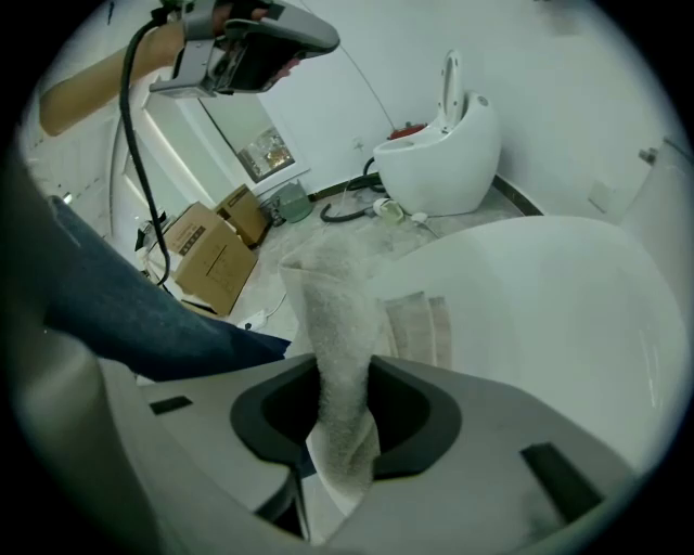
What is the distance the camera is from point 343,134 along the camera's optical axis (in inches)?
48.60

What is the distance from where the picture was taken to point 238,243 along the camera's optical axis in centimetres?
121.7

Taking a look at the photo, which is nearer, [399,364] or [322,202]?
[399,364]

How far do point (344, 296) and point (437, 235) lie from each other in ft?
2.82

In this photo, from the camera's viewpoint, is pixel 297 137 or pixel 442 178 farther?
pixel 297 137

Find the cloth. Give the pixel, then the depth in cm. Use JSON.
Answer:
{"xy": [336, 324], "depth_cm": 9.8}

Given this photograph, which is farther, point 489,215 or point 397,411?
point 489,215

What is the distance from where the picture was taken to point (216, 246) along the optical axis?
1.04 meters

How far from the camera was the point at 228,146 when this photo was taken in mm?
1369

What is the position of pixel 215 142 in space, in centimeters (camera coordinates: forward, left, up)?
(130.0, 153.6, 151.0)

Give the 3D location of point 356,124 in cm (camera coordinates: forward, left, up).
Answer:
(115.1, -9.3, 129.5)

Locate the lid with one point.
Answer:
[450, 89]

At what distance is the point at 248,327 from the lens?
2.966ft

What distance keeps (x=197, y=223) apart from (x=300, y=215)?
921mm

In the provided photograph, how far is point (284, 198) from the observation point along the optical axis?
1.49 meters

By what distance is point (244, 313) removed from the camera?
995 mm

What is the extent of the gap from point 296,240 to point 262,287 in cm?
48.0

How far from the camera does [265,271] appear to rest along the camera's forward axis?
1214 millimetres

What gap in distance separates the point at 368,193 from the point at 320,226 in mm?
528
